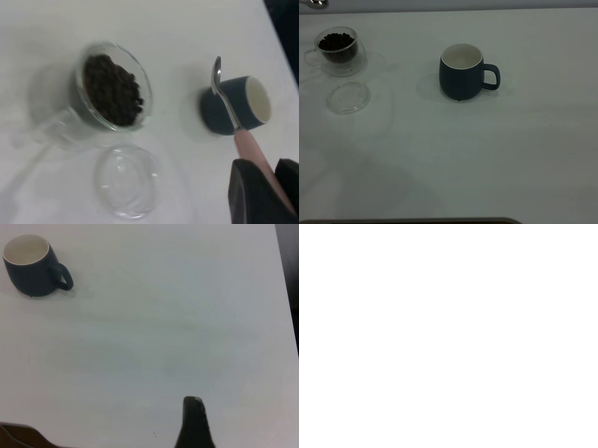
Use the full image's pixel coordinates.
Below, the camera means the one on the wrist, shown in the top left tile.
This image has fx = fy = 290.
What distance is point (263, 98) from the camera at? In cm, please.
Roughly 46.9 centimeters from the viewpoint.
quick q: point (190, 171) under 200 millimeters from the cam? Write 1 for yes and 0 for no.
0
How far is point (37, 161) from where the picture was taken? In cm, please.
That's 28.2 centimeters.
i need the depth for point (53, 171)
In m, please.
0.290 meters from the camera.
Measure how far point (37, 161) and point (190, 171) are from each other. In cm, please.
Close to 23.0 centimeters.
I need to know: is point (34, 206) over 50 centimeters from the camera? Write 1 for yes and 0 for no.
0
